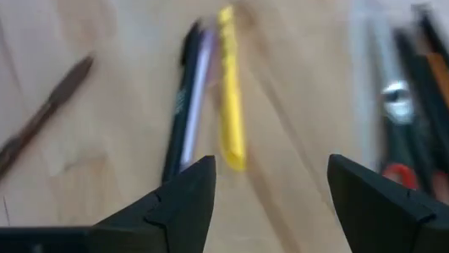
Are the gripper and the red-handled scissors seen at column 398, row 173 aligned to within 2 in? -> Nope.
Which one's closer to the fingers, the pens seen at column 199, row 89 or the box seen at column 440, row 90? -> pens
would 7 in of forward travel leave the gripper short of the red-handled scissors seen at column 398, row 173 -> Nope.
